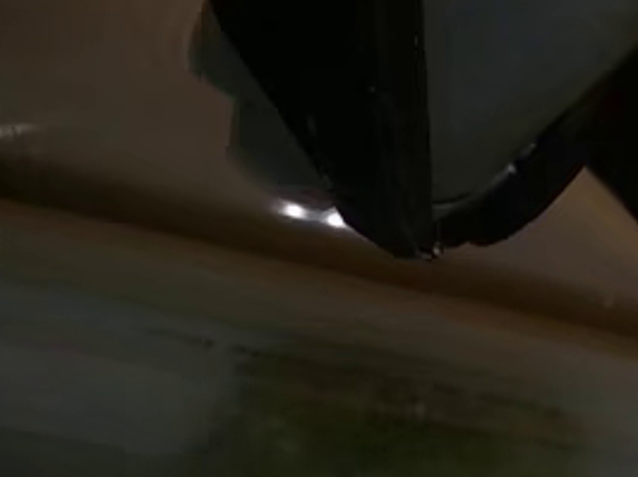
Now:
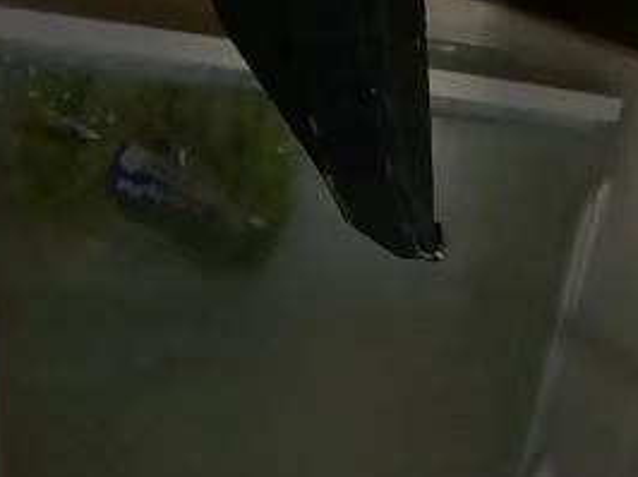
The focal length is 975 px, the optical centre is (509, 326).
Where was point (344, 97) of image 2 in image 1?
on the gripper
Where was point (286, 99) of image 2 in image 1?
on the gripper
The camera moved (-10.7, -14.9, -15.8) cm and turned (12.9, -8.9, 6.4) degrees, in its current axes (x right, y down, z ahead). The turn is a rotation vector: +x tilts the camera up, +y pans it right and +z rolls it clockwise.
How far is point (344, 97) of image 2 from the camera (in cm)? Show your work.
Same point in image 1: it moves with the camera, so can't triangulate
Depth ≈ 8.1 cm
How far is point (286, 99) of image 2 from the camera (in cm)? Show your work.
Same point in image 1: it moves with the camera, so can't triangulate
Depth ≈ 8.2 cm
